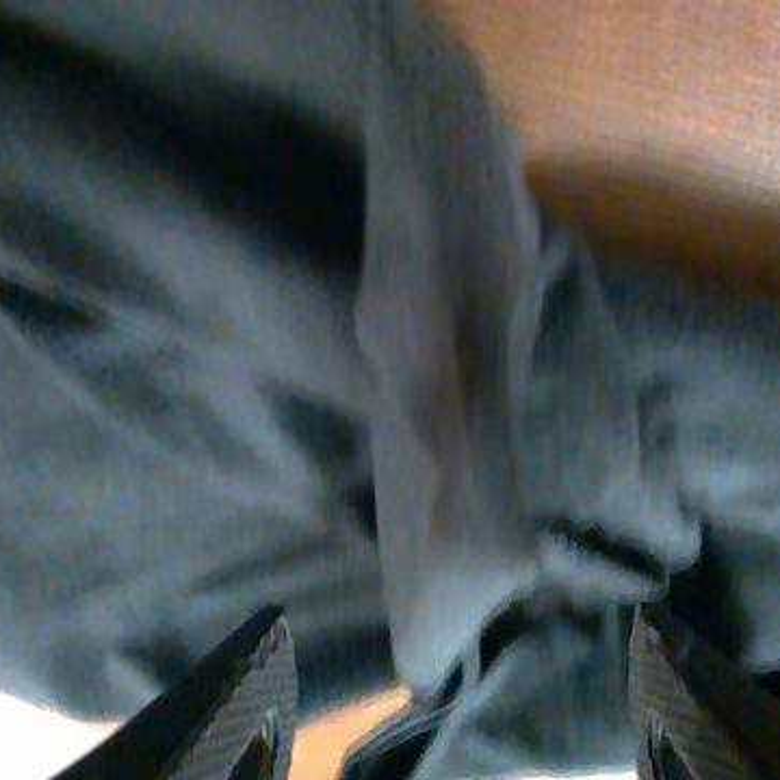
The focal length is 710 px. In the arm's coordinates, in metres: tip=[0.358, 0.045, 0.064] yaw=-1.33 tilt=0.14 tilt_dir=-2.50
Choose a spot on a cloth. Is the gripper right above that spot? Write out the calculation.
Cloth: at (339, 408)
Going straight down, the gripper lands at: (448, 380)
Offset right in the picture ≈ -0.025 m
Offset up in the picture ≈ -0.011 m
Picture right, in the arm's axes = (cos(yaw), sin(yaw)) = (cos(-1.33), sin(-1.33)) = (0.238, -0.971)
Picture up, in the arm's axes = (-sin(yaw), cos(yaw)) = (0.971, 0.238)
Move = offset right * picture right + offset up * picture up = -0.025 * (0.238, -0.971) + (-0.011) * (0.971, 0.238) = (-0.017, 0.022) m
Target = tip + move = (0.358, 0.045) + (-0.017, 0.022) = (0.341, 0.067) m
Distance to move = sqrt((-0.017)^2 + 0.022^2) = 0.028 m
Lined up (within 0.02 m)? 0.028 >= 0.02, so no
